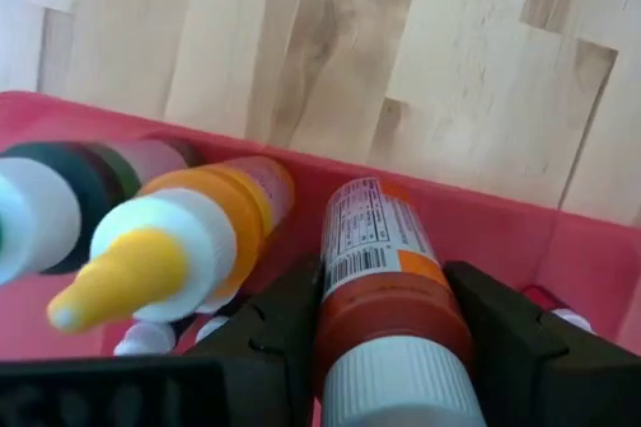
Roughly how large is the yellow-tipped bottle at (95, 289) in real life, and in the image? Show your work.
Physical size: about 2.5 cm
Opposite edges: (47, 312), (182, 249)
Apparent size = sqrt((182 - 47)^2 + (312 - 249)^2) = 149 px
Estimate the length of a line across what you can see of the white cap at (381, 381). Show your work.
Physical size: about 2.4 cm
Opposite edges: (326, 381), (469, 381)
Apparent size = 469 - 326 = 143 px
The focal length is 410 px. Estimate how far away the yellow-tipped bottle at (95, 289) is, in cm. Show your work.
Distance from the camera = focal length * physical size / apparent size = 410 * 2.5 / 149 = 6.9 cm
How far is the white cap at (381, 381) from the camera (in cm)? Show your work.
Distance from the camera = focal length * physical size / apparent size = 410 * 2.4 / 143 = 6.9 cm
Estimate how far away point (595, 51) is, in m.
0.17
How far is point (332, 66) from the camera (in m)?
0.17
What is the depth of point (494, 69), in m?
0.17
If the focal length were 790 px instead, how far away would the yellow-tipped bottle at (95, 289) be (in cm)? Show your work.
Distance from the camera = focal length * physical size / apparent size = 790 * 2.5 / 149 = 13.3 cm
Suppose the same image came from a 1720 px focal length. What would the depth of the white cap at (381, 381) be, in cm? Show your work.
Distance from the camera = focal length * physical size / apparent size = 1720 * 2.4 / 143 = 28.9 cm
